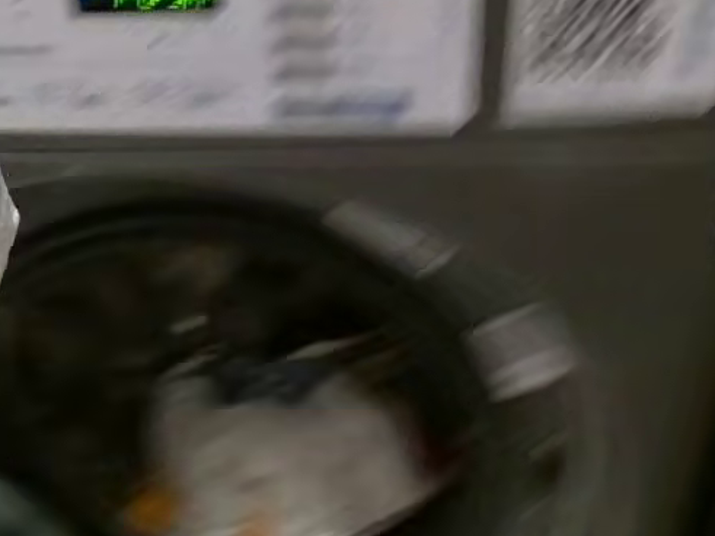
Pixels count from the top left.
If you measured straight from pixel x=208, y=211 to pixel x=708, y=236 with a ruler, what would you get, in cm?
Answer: 25.4 cm
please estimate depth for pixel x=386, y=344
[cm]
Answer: 55.5 cm
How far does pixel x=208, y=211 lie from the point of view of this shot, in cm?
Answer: 49.4 cm
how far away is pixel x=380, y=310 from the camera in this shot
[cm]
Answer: 53.5 cm
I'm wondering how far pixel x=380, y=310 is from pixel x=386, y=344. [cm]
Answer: 2.8 cm
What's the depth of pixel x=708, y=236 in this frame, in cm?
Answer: 49.5 cm
